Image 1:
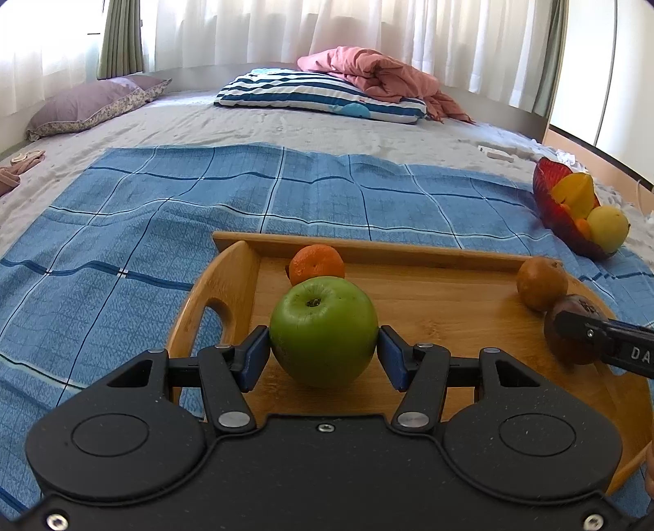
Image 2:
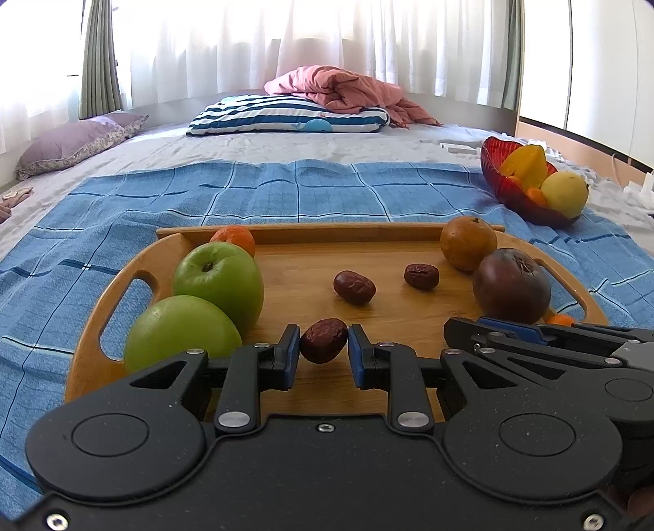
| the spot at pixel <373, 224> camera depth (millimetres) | 296 |
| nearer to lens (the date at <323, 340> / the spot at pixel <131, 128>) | date at <323, 340> |
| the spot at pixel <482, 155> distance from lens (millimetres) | 452 |
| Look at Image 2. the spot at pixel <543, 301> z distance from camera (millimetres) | 177 |
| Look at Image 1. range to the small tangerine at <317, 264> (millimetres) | 209 |
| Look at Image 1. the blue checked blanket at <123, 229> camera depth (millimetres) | 241 |
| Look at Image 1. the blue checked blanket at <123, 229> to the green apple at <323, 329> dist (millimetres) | 230 |
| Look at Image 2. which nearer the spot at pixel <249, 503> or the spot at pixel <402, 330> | spot at pixel <249, 503> |
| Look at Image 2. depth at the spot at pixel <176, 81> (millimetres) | 1230 |
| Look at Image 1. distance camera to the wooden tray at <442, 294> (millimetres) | 241 |
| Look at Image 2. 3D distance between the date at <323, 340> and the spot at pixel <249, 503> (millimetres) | 109 |
